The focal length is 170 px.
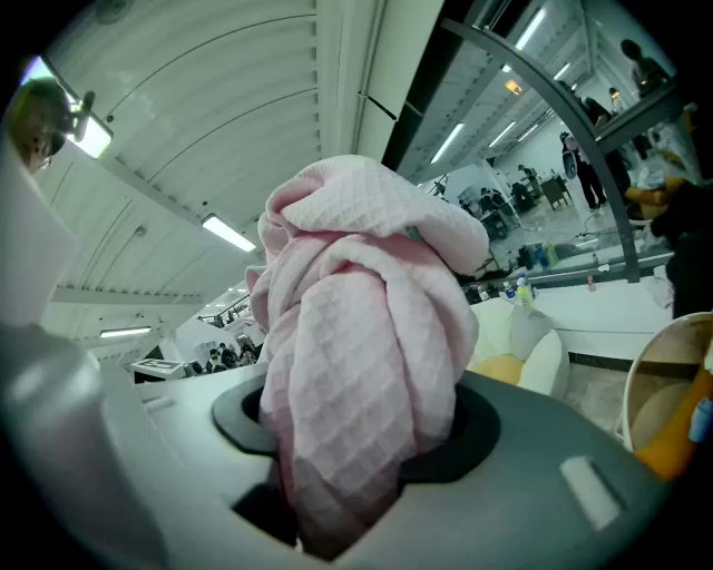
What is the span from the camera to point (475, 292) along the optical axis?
141.3cm

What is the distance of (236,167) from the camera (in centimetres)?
140.1

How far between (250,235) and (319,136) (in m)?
2.002

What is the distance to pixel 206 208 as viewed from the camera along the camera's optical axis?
1578 millimetres

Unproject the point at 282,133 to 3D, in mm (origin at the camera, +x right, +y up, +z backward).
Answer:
(-790, 1582, -1359)

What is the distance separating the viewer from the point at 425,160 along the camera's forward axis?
347.6 centimetres

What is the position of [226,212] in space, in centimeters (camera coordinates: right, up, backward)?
(-176.5, 94.6, -186.2)

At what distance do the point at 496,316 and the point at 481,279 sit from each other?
0.905 m

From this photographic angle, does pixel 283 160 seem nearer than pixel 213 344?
Yes

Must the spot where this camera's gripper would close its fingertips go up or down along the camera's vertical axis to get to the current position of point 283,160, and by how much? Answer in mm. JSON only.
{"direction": "up", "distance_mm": 1541}

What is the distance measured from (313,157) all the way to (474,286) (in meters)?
2.522

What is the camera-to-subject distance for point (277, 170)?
5.959 ft

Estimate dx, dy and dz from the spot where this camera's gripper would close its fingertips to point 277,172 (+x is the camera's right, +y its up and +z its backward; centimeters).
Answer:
(-100.5, 146.4, -172.3)

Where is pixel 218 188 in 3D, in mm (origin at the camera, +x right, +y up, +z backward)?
(-1588, 1073, -1474)

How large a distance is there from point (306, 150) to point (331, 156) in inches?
12.66

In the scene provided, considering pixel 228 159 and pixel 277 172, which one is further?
pixel 277 172

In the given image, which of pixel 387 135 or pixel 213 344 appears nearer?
pixel 387 135

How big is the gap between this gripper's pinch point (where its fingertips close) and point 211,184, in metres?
2.309

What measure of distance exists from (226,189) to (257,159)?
52.2 cm

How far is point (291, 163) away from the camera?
182.2cm

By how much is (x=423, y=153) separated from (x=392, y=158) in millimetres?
2292

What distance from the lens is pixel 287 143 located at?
152.3 cm

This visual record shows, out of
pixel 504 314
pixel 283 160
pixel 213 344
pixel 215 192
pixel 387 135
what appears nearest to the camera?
pixel 504 314

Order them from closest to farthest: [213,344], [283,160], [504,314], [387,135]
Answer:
1. [504,314]
2. [387,135]
3. [283,160]
4. [213,344]

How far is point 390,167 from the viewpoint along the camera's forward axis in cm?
185.8

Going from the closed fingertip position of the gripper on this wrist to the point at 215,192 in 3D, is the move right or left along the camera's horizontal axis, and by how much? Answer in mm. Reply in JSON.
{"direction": "left", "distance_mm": 1630}

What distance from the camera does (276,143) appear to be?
143.8 centimetres
